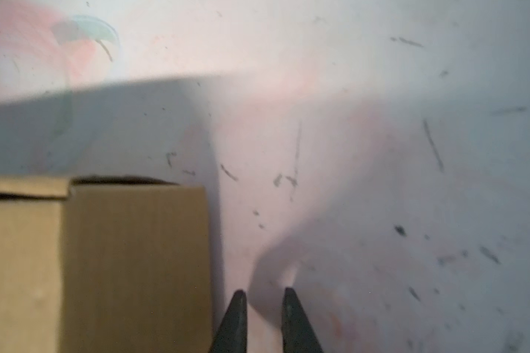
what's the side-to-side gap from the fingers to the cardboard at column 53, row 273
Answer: Best guess: 4.8 centimeters left.
